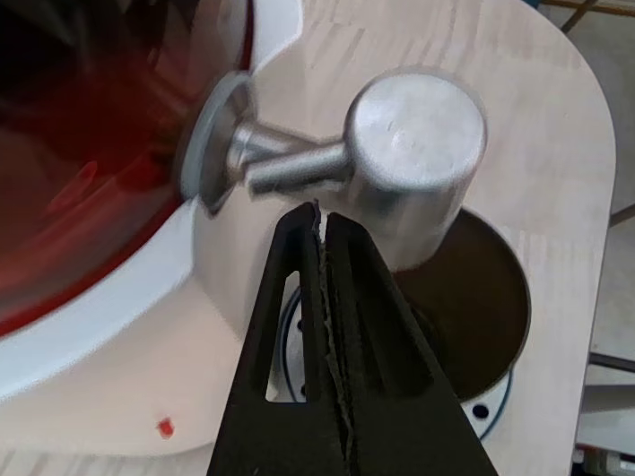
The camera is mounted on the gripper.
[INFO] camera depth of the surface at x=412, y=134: 113 mm
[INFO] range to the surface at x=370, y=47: 463 mm
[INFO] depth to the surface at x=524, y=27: 458 mm
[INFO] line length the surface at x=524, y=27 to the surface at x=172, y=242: 406 mm
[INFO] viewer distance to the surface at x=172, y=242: 135 mm
